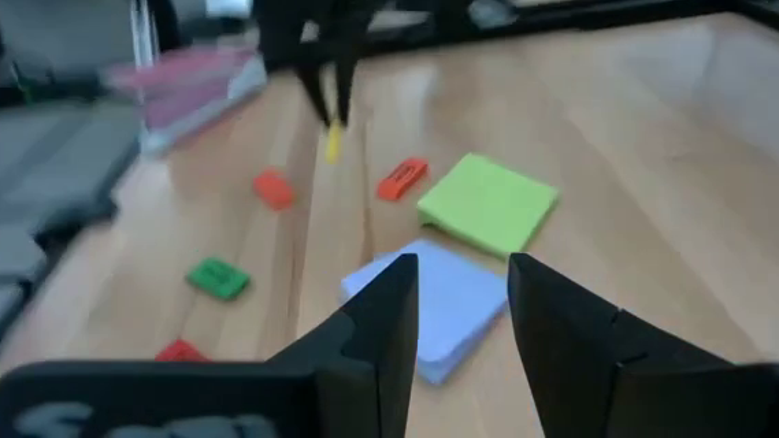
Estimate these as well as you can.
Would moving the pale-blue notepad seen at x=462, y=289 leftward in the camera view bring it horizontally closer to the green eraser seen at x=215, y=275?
Yes
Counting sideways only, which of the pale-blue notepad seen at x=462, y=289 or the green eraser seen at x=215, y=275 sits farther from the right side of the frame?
The green eraser
